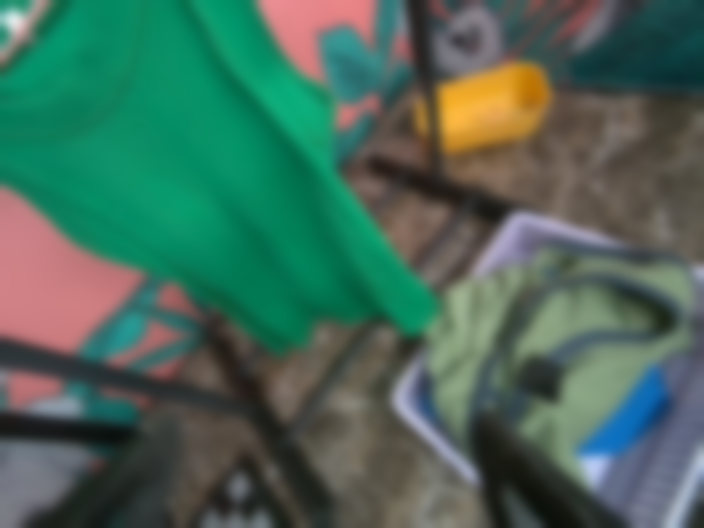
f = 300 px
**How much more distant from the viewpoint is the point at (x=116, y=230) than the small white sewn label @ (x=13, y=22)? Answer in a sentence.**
Behind the small white sewn label @ (x=13, y=22), at a greater camera distance, sits the point at (x=116, y=230), by 11.2 centimeters.

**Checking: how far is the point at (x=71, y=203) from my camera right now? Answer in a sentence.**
The estimated depth of the point at (x=71, y=203) from the camera is 24.5 centimeters.

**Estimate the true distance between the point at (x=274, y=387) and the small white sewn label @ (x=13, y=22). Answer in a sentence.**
As the crow flies, the point at (x=274, y=387) to the small white sewn label @ (x=13, y=22) is 55.0 centimeters.

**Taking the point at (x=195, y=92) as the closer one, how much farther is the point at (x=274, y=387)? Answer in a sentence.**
The difference in camera distance, the point at (x=274, y=387) minus the point at (x=195, y=92), is 35.9 centimeters.

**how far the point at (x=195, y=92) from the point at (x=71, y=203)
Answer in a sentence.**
The point at (x=71, y=203) lies at a distance from the point at (x=195, y=92) of about 16.0 centimeters.

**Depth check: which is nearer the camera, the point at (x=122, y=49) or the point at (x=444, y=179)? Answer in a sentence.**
Of the point at (x=122, y=49) and the point at (x=444, y=179), the lower depth value goes to the point at (x=122, y=49).

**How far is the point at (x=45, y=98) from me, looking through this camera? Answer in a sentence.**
Along the camera's viewing axis, the point at (x=45, y=98) is 18.4 centimeters out.

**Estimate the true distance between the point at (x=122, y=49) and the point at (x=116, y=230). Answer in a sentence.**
The actual distance between the point at (x=122, y=49) and the point at (x=116, y=230) is close to 16.4 centimeters.

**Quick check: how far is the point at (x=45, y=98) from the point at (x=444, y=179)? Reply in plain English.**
Straight-line distance, the point at (x=45, y=98) to the point at (x=444, y=179): 59.6 centimeters.

